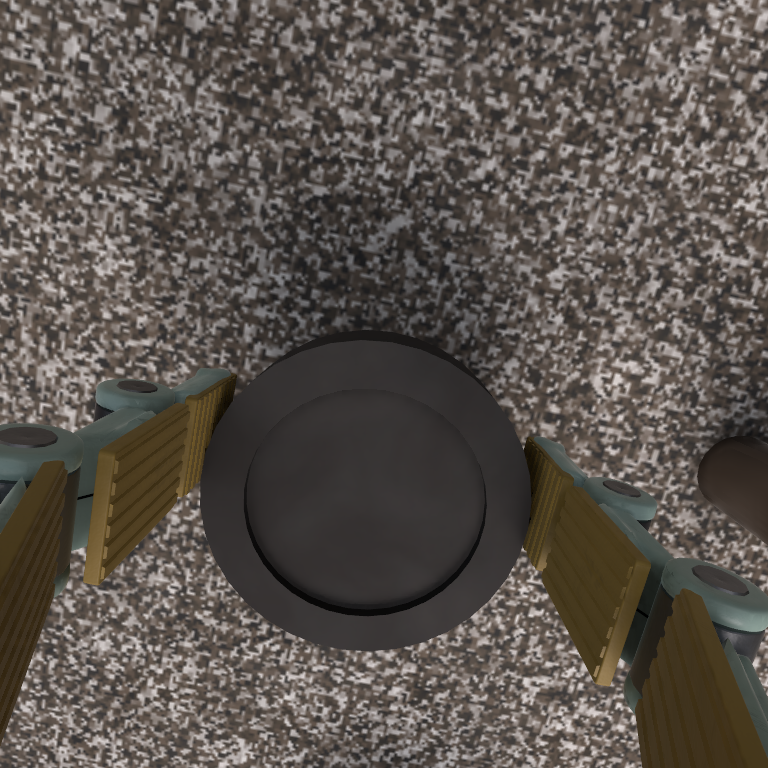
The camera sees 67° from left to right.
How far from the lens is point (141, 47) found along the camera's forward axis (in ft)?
0.76

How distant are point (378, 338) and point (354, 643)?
107mm

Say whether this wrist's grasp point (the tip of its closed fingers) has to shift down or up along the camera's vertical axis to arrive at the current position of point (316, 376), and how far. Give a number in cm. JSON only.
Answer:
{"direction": "up", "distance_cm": 2.9}

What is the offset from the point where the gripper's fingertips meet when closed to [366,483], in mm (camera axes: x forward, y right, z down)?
(-5, -2, 6)

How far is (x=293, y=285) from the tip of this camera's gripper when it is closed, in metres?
0.09

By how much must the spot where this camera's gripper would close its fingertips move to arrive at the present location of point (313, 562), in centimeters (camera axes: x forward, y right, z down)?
(0.1, -2.1, 3.4)

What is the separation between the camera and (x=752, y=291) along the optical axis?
0.25 m

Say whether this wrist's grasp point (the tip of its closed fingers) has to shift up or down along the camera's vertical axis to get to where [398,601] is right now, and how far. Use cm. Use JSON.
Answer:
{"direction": "down", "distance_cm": 4.9}

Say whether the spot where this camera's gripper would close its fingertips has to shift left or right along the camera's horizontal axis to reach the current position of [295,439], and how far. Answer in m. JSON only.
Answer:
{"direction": "left", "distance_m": 0.025}

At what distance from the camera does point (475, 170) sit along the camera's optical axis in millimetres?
241

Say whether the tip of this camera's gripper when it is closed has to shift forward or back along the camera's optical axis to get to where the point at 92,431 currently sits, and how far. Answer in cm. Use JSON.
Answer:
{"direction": "back", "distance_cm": 6.3}

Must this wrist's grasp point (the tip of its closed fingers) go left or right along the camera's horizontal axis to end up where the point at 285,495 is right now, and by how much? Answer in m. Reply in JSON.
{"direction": "left", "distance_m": 0.029}

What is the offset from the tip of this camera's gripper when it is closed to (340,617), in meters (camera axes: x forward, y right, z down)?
(0.001, -0.011, 0.053)

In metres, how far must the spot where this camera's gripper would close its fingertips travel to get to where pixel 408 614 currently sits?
0.05

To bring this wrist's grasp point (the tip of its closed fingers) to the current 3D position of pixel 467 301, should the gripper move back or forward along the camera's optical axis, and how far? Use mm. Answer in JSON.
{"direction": "forward", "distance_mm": 54}

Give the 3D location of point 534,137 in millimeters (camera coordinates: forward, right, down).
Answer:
(238, 62, -101)

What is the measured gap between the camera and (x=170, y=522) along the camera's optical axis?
0.27 m

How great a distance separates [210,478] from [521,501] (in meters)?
0.10

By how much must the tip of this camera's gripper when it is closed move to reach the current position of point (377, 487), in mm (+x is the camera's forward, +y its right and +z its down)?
(-5, 1, 8)
